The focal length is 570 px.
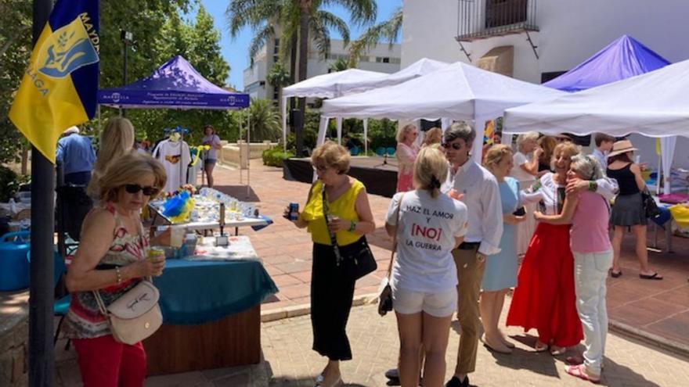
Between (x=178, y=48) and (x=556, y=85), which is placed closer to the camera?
(x=556, y=85)

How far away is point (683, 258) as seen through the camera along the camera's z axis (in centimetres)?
771

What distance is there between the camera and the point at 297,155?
19.0 metres

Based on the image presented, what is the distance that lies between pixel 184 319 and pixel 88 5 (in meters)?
2.06

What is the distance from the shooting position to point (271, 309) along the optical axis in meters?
5.17

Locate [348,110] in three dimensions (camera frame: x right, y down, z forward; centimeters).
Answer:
(5, -123, 839)

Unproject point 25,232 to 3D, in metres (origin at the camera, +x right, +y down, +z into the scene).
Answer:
(-2.28, 0.28, 4.05)

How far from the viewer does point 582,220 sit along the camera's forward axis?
3.90 meters

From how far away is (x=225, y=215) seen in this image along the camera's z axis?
545cm

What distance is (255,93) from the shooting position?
5238cm

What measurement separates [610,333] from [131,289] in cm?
423

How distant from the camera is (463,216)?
3049mm

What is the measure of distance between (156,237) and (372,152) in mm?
25389

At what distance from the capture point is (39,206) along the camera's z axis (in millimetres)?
2309

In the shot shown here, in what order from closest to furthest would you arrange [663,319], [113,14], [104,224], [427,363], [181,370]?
[104,224] < [427,363] < [181,370] < [663,319] < [113,14]

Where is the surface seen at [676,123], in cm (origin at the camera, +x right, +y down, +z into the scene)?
(300, -64, 514)

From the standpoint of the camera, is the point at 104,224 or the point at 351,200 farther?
the point at 351,200

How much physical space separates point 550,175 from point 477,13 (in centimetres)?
1268

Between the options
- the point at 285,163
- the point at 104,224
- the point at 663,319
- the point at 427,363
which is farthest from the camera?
the point at 285,163

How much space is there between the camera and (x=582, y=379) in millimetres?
3994

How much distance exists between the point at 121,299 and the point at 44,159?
649mm

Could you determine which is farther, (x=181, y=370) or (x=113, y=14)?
(x=113, y=14)

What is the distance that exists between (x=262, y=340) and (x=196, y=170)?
7449 mm
